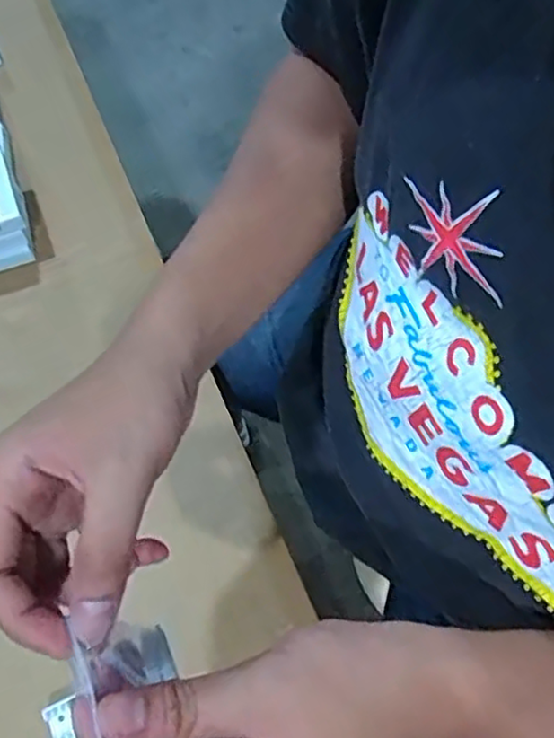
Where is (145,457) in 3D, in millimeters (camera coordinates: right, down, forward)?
(-53, 35, 272)

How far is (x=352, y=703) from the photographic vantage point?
0.272 metres

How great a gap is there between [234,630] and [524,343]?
354mm

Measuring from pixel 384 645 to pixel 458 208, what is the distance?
0.181m

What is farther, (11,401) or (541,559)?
(11,401)

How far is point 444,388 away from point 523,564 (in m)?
0.092

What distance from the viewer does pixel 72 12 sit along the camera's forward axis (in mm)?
1496

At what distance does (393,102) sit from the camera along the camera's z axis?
29.1cm

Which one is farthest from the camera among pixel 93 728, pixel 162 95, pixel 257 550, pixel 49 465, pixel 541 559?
pixel 162 95

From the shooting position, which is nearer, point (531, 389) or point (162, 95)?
point (531, 389)

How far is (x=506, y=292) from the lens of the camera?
0.261 metres

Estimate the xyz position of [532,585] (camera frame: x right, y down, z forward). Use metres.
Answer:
(0.118, 0.099, 0.328)

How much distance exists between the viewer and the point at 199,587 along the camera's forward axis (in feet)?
1.702

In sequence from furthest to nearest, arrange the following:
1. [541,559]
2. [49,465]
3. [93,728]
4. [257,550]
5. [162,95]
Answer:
[162,95] > [257,550] > [541,559] > [49,465] > [93,728]

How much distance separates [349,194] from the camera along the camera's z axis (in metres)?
0.422

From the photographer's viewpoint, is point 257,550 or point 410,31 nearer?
point 410,31

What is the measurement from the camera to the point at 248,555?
534mm

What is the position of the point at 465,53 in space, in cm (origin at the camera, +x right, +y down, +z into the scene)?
(7.0, -11.8, 24.0)

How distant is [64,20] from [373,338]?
148.1cm

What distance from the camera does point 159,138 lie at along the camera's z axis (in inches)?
59.90

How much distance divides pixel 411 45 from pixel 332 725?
271 mm

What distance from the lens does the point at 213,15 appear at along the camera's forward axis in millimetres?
1709

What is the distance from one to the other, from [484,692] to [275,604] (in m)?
0.268
